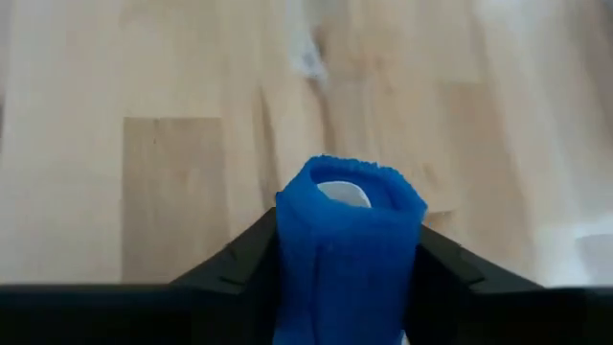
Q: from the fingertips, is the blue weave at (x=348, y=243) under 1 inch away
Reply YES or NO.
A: NO
